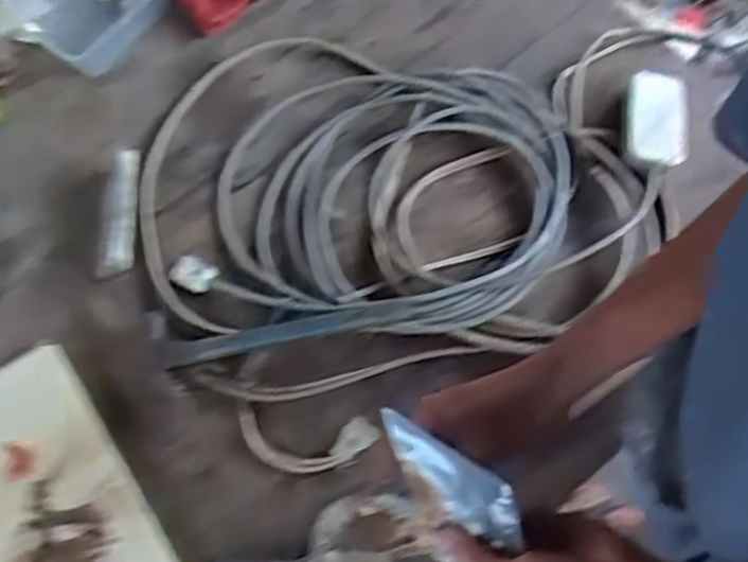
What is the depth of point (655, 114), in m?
0.828
